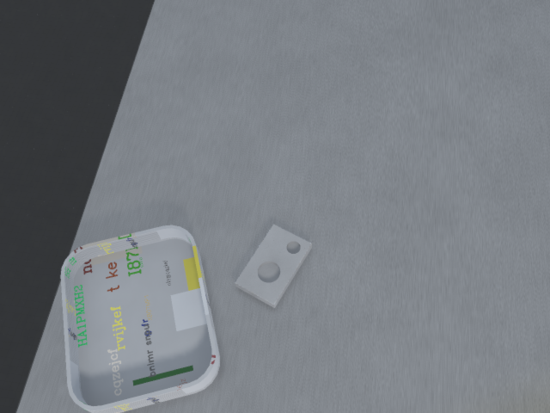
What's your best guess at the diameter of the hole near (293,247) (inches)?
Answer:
0.5 in
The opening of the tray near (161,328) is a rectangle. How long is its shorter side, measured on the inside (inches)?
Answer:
4.3 in
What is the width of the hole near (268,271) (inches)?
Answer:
0.8 in
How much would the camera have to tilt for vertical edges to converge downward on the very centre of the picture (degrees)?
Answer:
29°
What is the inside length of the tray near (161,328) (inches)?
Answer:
5.3 in
